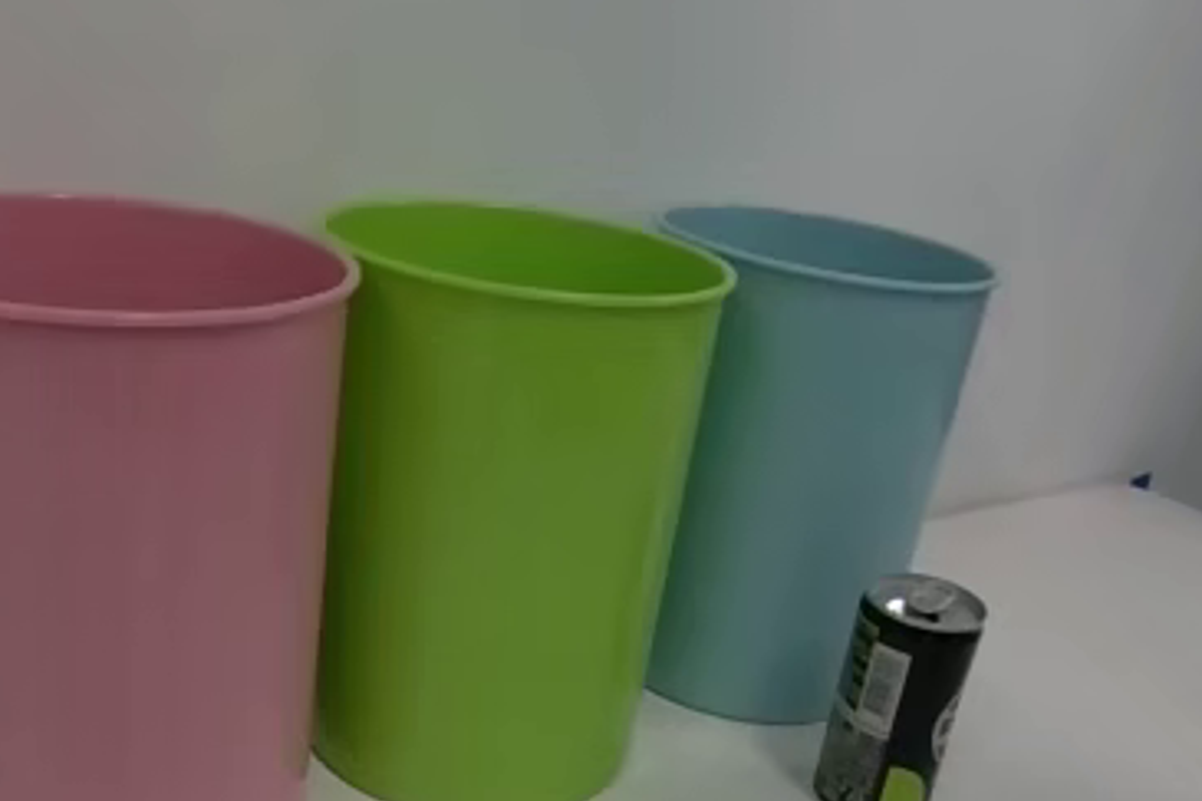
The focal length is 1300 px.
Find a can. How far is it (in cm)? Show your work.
Location: (900, 690)
Opposite edges: (840, 683), (953, 718)
Span in the image = sqrt((953 - 840)^2 + (718 - 683)^2) = 118 px
True span: about 4.8 cm
Depth = focal length * true span / span in the image = 1300 * 4.8 / 118 = 52.9 cm
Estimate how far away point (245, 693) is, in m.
0.423
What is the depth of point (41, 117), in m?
0.473
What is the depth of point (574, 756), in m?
0.535
